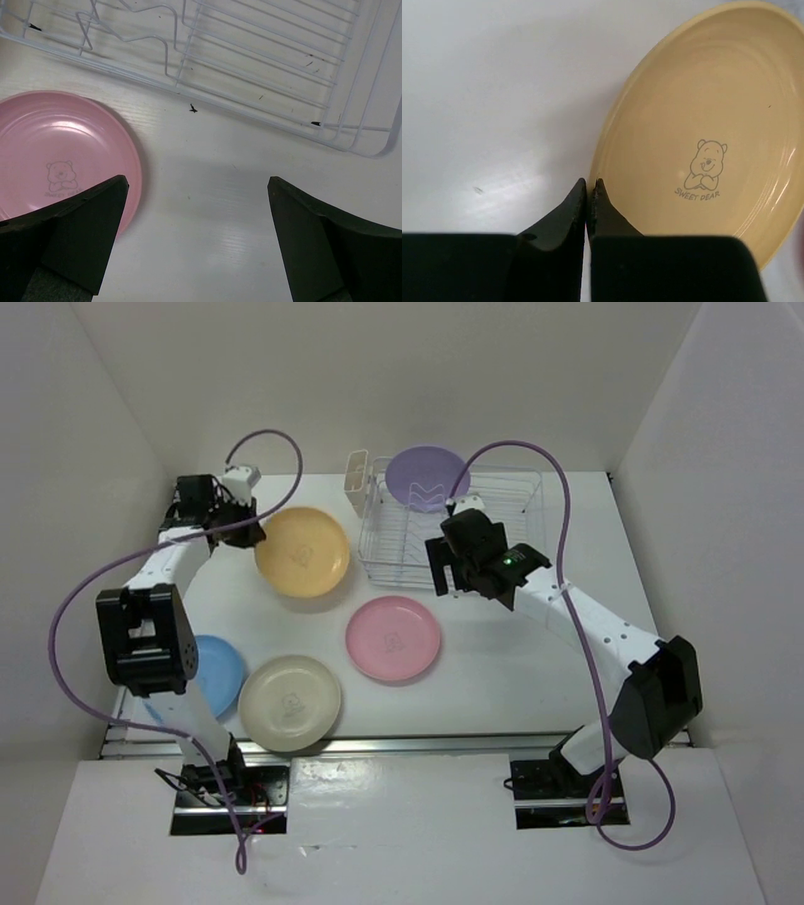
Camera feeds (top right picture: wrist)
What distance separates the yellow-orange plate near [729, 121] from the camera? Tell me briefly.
Close to 179 mm.
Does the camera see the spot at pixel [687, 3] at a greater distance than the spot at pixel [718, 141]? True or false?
true
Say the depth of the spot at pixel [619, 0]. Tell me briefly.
The depth is 259 mm.
